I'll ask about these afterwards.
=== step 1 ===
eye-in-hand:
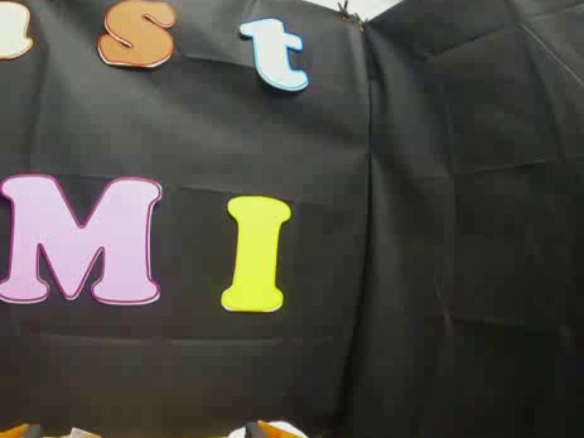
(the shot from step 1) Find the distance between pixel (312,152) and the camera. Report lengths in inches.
43.2 inches
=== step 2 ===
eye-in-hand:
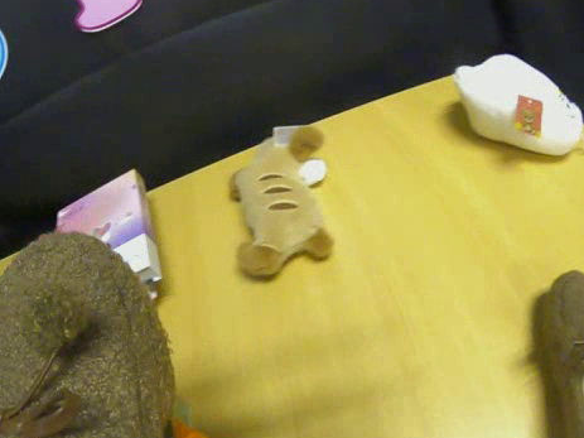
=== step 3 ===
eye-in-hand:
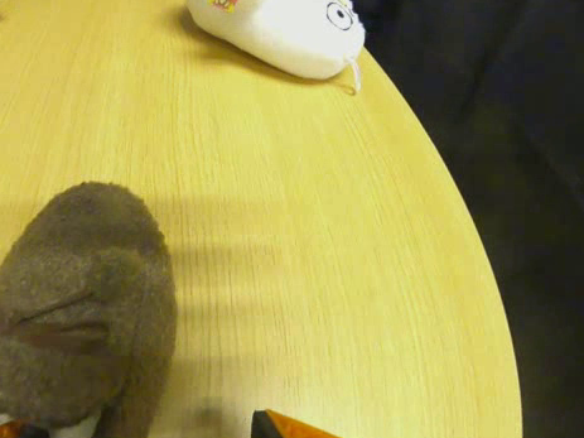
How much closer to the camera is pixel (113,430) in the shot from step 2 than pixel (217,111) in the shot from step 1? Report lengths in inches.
35.1 inches
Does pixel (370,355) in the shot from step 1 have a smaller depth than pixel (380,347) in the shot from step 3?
no
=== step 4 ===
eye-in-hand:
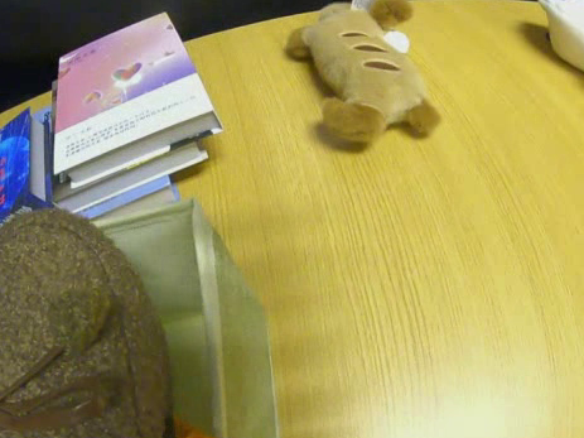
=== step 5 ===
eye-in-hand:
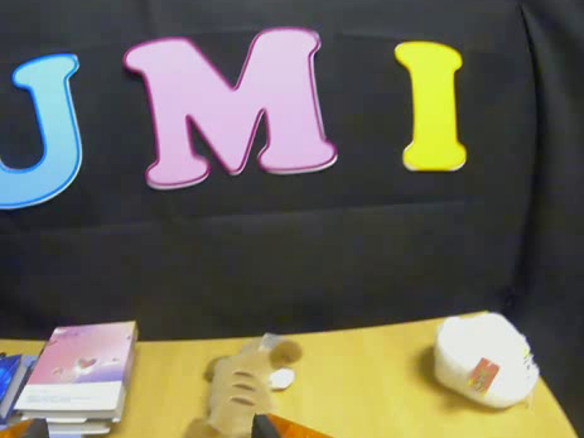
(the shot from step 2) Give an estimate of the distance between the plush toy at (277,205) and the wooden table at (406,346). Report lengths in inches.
9.5 inches
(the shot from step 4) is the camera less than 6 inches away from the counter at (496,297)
no
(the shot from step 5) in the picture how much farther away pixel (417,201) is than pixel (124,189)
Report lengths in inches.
5.1 inches
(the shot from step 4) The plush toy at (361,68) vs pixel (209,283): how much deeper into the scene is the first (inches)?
8.4 inches
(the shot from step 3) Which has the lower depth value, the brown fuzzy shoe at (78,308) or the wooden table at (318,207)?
the brown fuzzy shoe
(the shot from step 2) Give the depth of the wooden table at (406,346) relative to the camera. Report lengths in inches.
15.6 inches
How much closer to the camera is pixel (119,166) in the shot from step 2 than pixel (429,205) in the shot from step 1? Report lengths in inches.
10.8 inches
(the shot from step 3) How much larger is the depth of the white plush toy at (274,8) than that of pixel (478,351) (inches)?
2.2 inches
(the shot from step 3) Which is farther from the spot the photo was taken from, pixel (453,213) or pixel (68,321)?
pixel (453,213)
